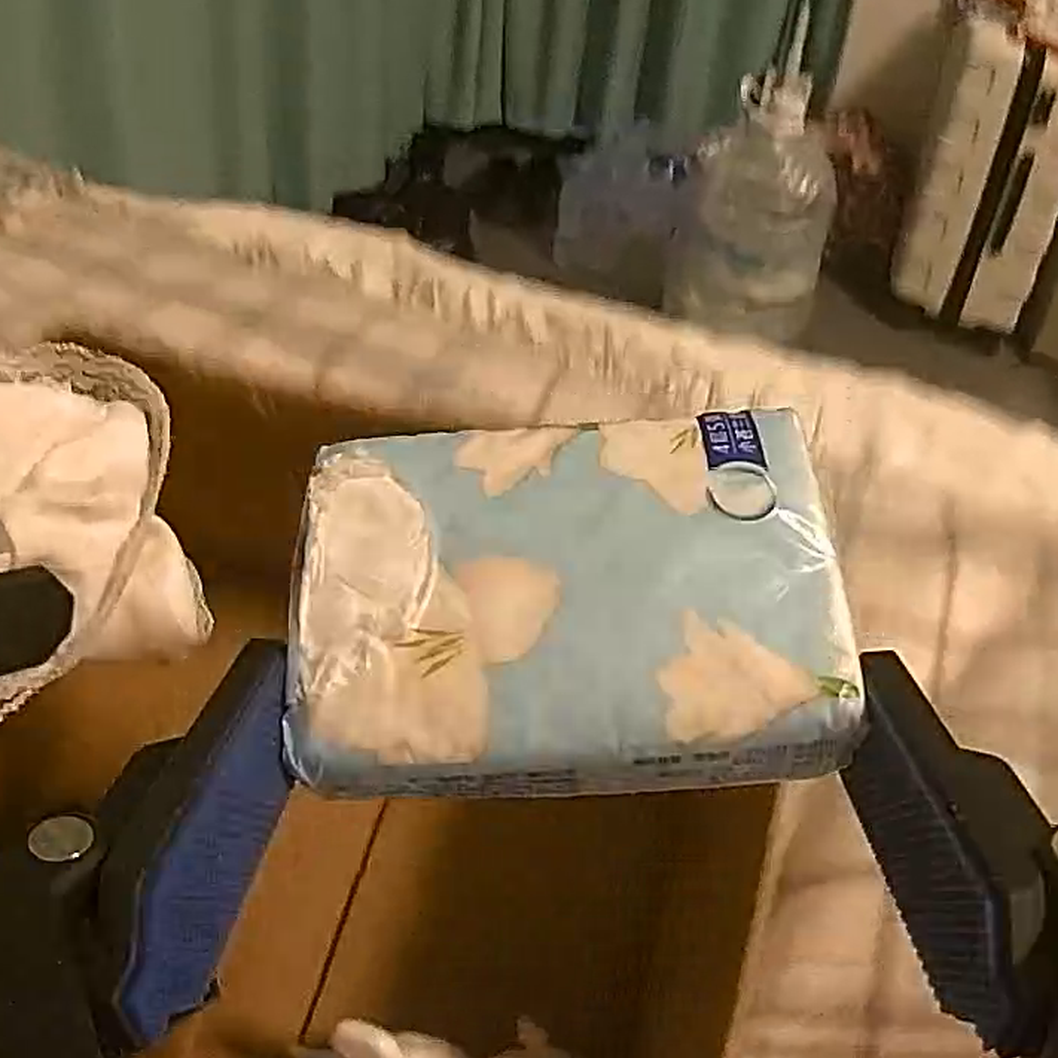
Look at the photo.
To set a sponge in the same half of the image as the part of the cloth at pixel (84,490), should the robot put it in the left or right half? Answer: Left
Would the cloth at pixel (84,490) be left of centre in a horizontally flipped copy of this image? Answer: No
